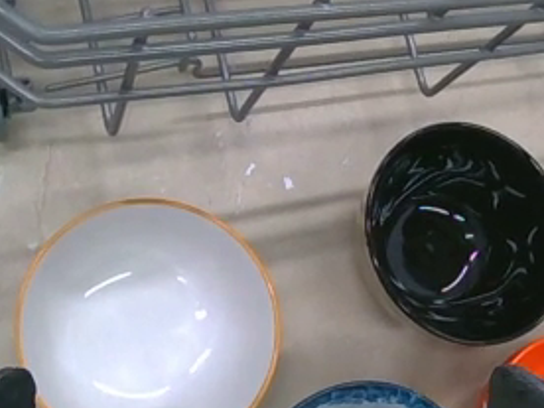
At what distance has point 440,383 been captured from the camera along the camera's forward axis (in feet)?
1.35

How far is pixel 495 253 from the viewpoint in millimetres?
409

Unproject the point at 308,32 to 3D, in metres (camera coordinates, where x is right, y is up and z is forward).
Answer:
(0.014, 0.063, 0.288)

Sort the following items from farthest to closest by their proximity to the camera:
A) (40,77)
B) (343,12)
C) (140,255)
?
(40,77), (140,255), (343,12)

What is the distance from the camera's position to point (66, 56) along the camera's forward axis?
0.26 meters

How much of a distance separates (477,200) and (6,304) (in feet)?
0.81

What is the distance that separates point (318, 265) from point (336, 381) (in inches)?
2.45

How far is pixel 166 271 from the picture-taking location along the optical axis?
36.4 centimetres

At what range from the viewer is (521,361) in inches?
14.74

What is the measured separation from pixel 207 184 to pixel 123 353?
0.10 m

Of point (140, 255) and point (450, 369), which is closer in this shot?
point (140, 255)

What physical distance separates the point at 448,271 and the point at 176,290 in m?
0.15

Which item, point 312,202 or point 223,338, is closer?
point 223,338

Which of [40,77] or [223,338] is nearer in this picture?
[223,338]

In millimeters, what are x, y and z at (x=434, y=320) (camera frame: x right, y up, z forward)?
(81, -58, 378)

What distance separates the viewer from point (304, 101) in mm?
434

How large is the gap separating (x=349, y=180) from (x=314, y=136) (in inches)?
1.22

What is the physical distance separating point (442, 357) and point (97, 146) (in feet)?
0.71

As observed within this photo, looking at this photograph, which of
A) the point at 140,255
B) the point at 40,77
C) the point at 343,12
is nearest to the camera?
the point at 343,12

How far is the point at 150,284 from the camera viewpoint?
364 mm

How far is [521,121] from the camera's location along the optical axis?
47.3 centimetres

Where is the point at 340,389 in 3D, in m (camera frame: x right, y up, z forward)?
(0.030, -0.082, 0.335)

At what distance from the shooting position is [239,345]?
1.155 feet
